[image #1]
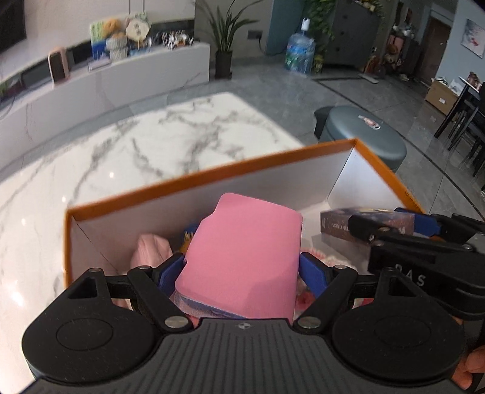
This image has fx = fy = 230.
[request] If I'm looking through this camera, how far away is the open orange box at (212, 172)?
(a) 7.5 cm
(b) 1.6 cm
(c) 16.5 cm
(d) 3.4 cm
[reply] c
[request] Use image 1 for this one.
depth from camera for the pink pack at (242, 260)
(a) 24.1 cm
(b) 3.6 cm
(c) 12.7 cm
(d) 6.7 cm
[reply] c
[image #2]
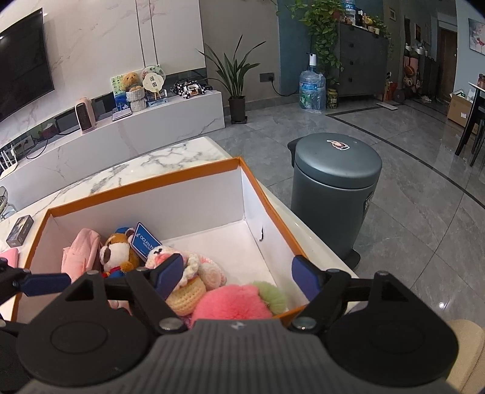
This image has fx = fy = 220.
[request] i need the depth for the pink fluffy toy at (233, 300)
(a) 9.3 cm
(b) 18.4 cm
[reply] b
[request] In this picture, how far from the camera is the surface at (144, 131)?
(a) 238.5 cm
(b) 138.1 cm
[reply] b
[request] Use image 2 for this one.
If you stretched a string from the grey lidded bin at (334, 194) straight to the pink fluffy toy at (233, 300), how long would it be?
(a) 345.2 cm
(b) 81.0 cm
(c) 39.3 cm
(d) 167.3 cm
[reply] c
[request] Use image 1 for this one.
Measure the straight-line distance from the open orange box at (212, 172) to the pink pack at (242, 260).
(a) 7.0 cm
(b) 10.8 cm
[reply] a
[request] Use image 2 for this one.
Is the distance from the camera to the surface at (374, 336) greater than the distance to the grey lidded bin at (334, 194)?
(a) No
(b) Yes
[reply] a
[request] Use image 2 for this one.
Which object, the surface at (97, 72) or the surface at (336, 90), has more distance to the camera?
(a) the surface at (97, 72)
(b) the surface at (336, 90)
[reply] b
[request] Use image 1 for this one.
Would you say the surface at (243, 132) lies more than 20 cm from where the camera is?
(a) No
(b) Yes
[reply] b
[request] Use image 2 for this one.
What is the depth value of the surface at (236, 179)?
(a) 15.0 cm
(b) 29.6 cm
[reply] b
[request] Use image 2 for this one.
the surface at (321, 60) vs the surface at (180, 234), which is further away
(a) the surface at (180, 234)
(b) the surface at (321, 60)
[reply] b
